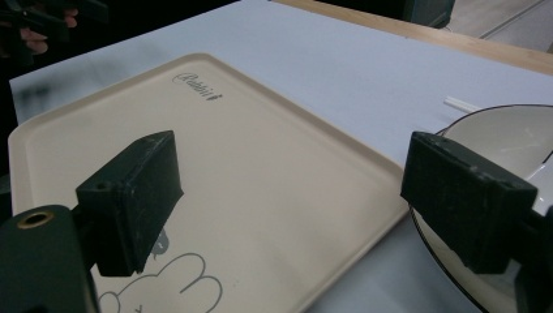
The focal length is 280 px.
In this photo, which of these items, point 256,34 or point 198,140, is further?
point 256,34

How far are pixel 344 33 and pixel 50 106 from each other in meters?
0.449

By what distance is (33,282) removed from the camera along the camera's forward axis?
0.161 feet

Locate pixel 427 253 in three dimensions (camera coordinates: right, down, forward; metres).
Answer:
(0.097, 0.062, 0.180)

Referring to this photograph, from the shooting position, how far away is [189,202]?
23.3 cm

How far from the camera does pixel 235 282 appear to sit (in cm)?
18.0

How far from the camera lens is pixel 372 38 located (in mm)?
421

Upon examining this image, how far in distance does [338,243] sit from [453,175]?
4.90 inches

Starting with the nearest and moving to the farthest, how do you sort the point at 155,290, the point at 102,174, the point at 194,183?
the point at 102,174
the point at 155,290
the point at 194,183

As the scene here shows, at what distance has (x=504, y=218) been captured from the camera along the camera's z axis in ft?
0.215

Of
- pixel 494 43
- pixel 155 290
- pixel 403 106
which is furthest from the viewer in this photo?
pixel 494 43

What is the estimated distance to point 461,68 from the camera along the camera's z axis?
1.091 feet

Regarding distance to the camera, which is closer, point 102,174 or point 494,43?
point 102,174

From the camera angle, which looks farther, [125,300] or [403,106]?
[403,106]

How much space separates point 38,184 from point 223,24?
0.426 meters

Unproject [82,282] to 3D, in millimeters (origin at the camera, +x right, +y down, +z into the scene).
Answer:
(-34, 22, 49)

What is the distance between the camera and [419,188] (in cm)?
9.0

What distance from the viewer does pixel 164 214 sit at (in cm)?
8.8

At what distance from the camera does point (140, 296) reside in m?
0.181

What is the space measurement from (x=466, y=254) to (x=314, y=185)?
0.156m

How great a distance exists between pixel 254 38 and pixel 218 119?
0.230m

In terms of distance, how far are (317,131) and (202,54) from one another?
248 millimetres

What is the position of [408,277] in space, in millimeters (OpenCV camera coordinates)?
(81, 74, 171)
